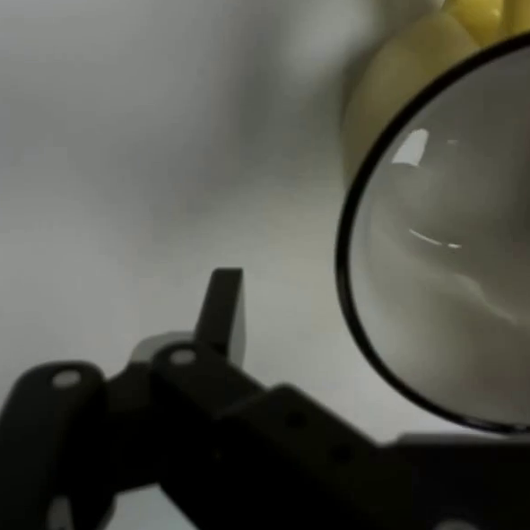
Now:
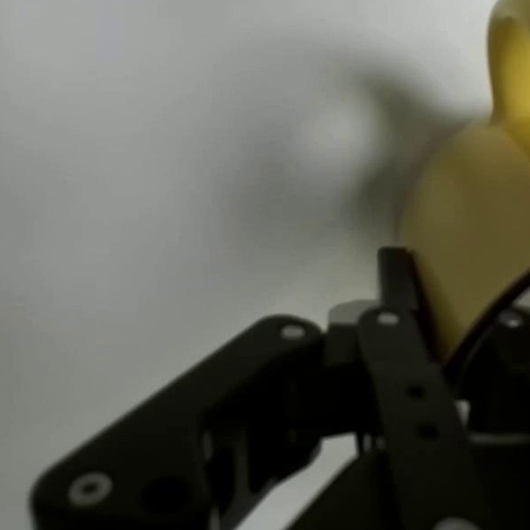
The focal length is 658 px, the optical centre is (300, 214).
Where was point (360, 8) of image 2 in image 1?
out of view
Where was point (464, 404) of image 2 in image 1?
on the gripper
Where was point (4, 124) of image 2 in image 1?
out of view
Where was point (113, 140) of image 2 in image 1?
out of view
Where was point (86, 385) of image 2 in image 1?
out of view
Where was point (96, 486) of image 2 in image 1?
on the gripper
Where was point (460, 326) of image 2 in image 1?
on the gripper
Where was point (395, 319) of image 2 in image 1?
on the gripper
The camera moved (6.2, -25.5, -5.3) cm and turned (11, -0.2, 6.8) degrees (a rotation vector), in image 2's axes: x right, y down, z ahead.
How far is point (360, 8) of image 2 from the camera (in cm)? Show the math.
Same point in image 1: out of view, so can't triangulate
Depth by eye ≈ 17.5 cm
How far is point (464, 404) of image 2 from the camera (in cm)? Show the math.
Same point in image 1: it moves with the camera, so can't triangulate
Depth by eye ≈ 13.4 cm
